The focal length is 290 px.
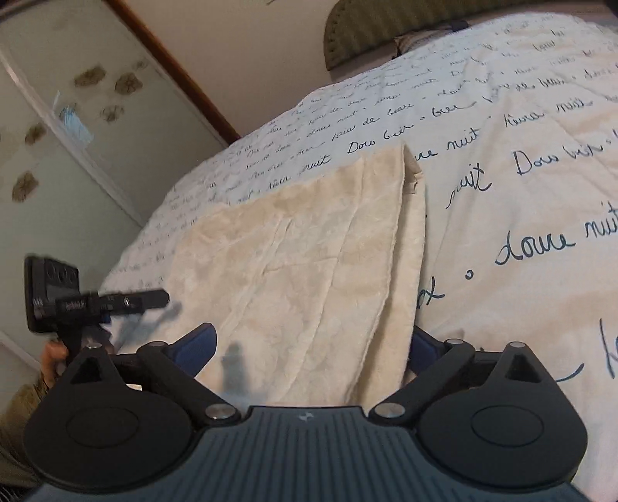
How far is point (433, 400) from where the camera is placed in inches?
2.43

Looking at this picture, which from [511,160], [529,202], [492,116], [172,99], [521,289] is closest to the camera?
[521,289]

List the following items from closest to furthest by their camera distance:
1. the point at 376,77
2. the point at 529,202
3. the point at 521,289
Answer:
1. the point at 521,289
2. the point at 529,202
3. the point at 376,77

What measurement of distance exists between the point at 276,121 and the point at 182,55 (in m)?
1.288

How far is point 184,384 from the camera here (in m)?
0.067

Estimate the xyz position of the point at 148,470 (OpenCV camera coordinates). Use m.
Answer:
(-0.028, 0.037, 0.035)

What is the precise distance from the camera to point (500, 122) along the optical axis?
0.183 metres

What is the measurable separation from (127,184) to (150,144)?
279 mm

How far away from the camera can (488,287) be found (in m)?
0.118

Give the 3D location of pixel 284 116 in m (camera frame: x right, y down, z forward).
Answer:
(-0.061, -0.373, 0.685)

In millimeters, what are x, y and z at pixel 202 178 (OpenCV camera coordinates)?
(-289, -223, 734)

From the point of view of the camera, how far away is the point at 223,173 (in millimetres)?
610

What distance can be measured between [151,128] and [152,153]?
0.524 ft

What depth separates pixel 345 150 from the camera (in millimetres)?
313

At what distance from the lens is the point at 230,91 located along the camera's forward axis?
148.3 centimetres

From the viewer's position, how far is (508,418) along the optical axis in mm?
45

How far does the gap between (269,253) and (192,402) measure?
17.1 centimetres

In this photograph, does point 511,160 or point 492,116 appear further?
point 492,116

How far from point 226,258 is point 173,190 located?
0.800m

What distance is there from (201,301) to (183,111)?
1654mm

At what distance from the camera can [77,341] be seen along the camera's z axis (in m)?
0.214

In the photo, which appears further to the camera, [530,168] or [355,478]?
[530,168]

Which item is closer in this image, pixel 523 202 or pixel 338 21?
pixel 523 202
